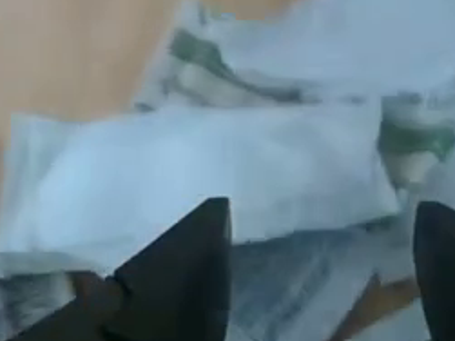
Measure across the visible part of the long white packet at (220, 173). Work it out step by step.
Physical size ~ 7.9 cm
Edge pixels: (33, 210), (376, 144)
Size in pixels = sqrt((376 - 33)**2 + (210 - 144)**2) = 349 px
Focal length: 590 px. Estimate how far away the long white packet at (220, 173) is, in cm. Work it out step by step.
Distance = focal length * physical size / size in pixels = 590 * 7.9 / 349 = 13.4 cm
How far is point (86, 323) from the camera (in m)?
0.066
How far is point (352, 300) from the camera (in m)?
0.120
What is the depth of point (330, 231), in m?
0.123
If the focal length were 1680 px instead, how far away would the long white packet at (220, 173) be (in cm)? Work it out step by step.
Distance = focal length * physical size / size in pixels = 1680 * 7.9 / 349 = 38.0 cm
